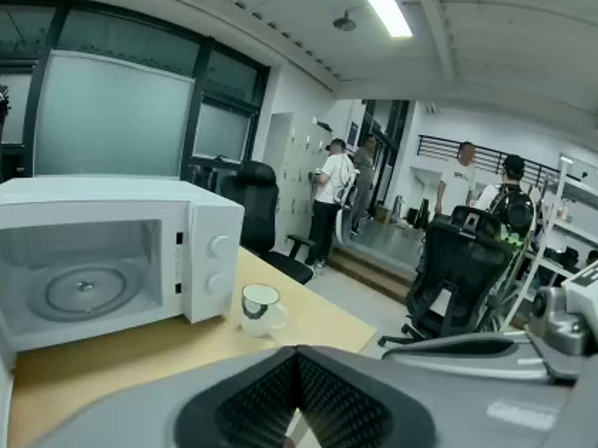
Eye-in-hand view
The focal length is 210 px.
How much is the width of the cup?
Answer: A gripper closing on the cup needs an opening of about 8.2 cm.
